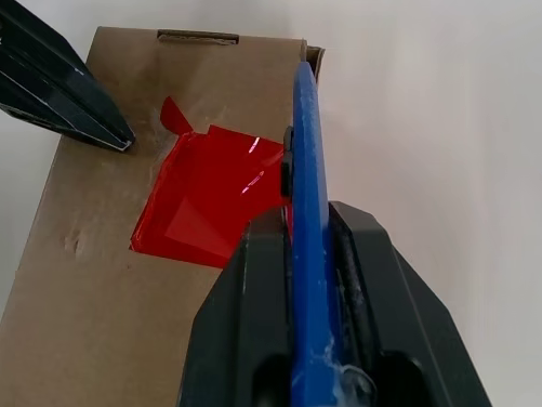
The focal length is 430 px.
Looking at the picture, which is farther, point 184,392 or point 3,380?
point 3,380

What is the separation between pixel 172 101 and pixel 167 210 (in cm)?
4.1

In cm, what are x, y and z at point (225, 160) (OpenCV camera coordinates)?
(-1.5, -1.5, 14.5)

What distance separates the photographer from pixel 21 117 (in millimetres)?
145

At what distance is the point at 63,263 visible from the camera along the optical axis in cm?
14.0

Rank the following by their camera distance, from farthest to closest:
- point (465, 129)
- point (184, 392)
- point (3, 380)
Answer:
point (465, 129)
point (3, 380)
point (184, 392)

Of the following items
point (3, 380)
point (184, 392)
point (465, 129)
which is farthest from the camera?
point (465, 129)

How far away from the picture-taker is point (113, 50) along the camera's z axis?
0.163 metres

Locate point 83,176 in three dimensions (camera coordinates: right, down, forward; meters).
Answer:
(-0.064, -0.009, 0.149)

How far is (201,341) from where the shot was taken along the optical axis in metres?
0.062

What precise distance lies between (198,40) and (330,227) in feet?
0.357

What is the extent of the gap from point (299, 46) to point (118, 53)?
6.9 cm

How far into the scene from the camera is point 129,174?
0.147 m

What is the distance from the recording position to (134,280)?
0.447ft

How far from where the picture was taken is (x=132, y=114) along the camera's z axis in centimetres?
15.4

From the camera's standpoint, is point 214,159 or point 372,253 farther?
point 214,159

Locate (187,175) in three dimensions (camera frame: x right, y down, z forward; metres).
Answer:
(-0.028, -0.009, 0.145)

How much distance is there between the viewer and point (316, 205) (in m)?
0.081

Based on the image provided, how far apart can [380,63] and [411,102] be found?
29 mm

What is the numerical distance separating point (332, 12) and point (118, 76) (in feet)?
0.468

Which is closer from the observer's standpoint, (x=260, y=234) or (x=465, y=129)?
(x=260, y=234)

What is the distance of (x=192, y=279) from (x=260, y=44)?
86 millimetres

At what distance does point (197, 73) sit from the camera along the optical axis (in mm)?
155
